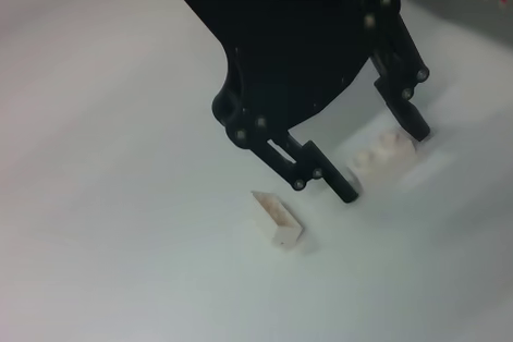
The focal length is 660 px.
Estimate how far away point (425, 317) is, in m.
0.275
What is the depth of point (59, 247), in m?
0.406
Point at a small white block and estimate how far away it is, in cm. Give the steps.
Pixel: (273, 219)
Edges: (261, 228), (284, 208)
Apparent size = sqrt((284 - 261)^2 + (228 - 208)^2) = 30 px
Physical size: about 1.6 cm
Distance from the camera = focal length * physical size / apparent size = 660 * 1.6 / 30 = 35.2 cm
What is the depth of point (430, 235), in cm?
29.5
